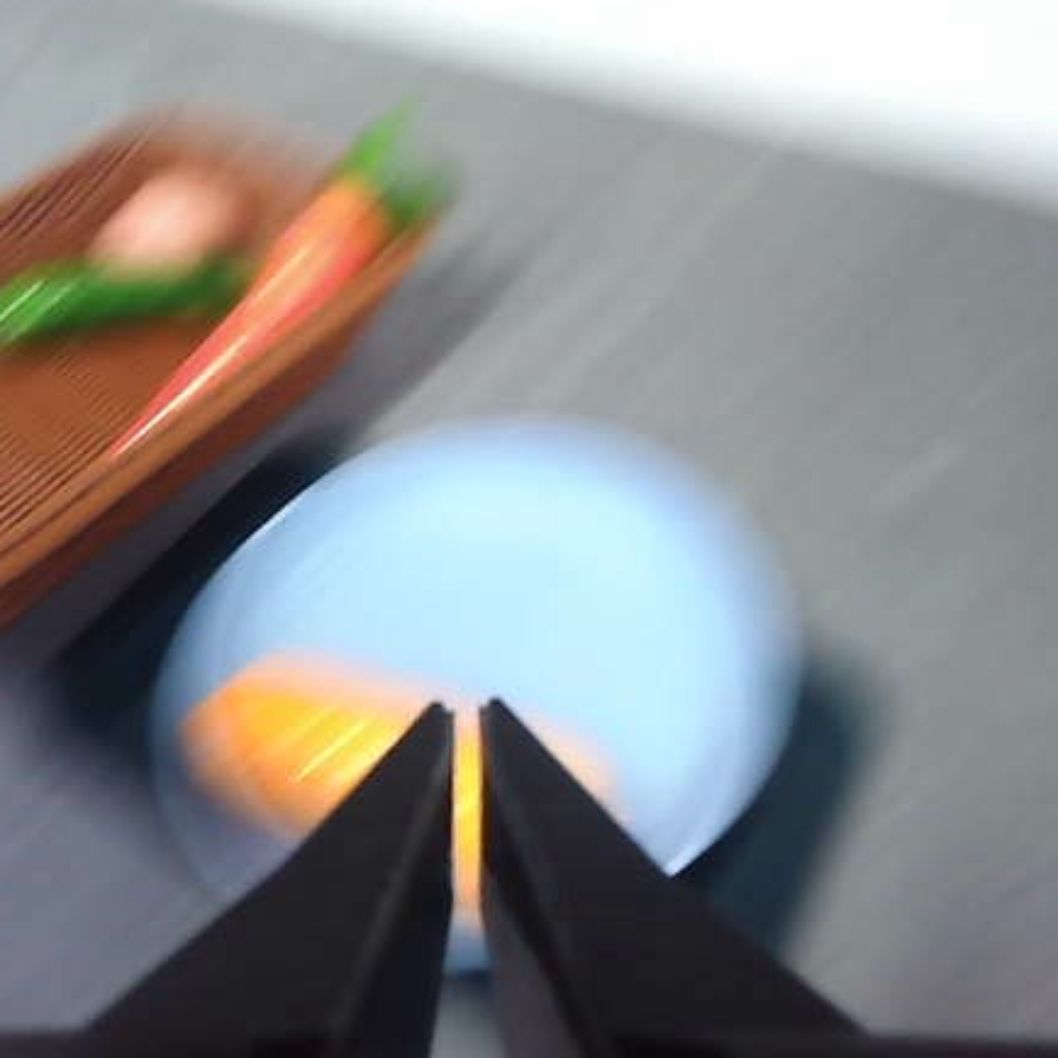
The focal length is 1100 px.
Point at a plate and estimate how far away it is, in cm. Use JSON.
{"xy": [588, 574], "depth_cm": 43.1}
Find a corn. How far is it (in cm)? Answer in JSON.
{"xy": [301, 737], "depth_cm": 34.2}
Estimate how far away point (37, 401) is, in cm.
52.0
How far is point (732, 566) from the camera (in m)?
0.453
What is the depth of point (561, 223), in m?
0.662
